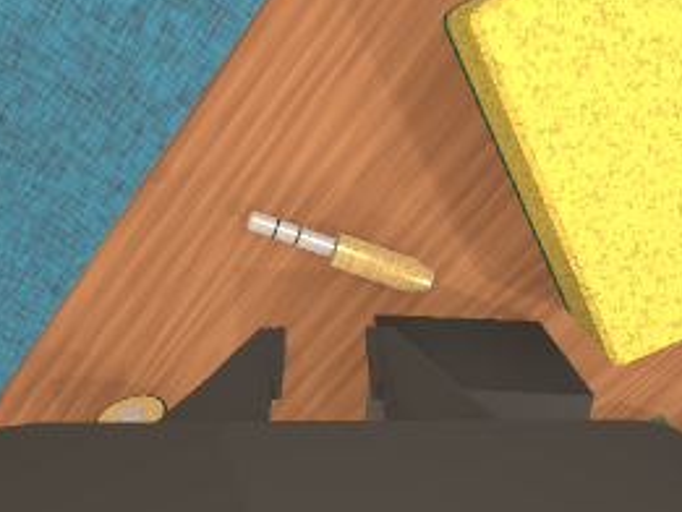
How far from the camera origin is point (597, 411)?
231mm

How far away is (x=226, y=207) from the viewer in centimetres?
19.7

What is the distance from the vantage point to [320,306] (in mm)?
211

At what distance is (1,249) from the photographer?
1068 millimetres

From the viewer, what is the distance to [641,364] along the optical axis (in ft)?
0.735

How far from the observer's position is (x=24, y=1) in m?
0.925

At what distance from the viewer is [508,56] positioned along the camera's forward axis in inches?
5.80

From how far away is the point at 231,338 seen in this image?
0.704 ft

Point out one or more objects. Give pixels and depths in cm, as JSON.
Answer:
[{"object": "sponge", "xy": [670, 111], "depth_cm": 15.3}, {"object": "plug", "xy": [351, 254], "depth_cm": 19.3}]
